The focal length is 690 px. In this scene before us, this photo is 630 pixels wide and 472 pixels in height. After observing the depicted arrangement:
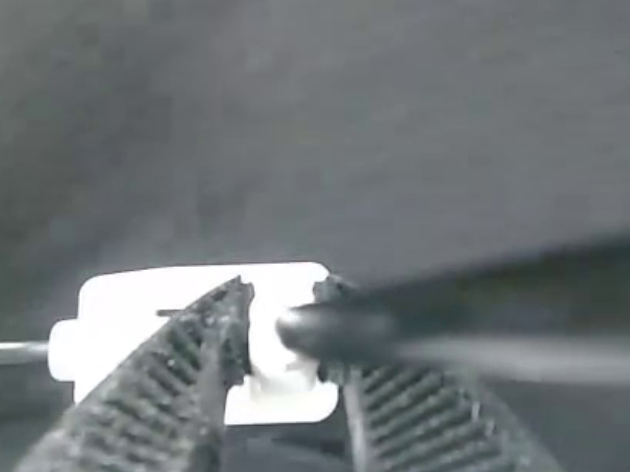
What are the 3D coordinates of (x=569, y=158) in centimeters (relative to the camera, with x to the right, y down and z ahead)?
(6.2, -1.9, 16.9)

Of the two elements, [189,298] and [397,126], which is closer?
[189,298]

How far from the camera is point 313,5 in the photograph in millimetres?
173

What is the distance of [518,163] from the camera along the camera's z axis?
6.61 inches

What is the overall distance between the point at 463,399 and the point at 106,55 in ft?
0.395

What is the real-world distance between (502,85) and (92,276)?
108mm

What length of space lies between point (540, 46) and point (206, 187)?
91 mm

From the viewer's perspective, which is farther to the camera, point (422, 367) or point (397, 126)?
point (397, 126)

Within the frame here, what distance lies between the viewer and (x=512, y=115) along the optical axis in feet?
0.557

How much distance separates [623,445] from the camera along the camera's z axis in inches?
6.21

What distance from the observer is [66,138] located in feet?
0.540

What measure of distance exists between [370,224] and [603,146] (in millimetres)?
62

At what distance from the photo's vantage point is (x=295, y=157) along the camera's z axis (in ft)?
0.544

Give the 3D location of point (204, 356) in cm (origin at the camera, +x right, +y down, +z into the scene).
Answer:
(-1.7, 1.9, 10.9)

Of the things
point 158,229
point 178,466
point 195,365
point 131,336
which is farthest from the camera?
point 158,229

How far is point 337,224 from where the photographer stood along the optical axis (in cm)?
16.3

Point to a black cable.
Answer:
(318, 328)

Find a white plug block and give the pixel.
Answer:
[146,317]

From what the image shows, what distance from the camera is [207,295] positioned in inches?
4.96
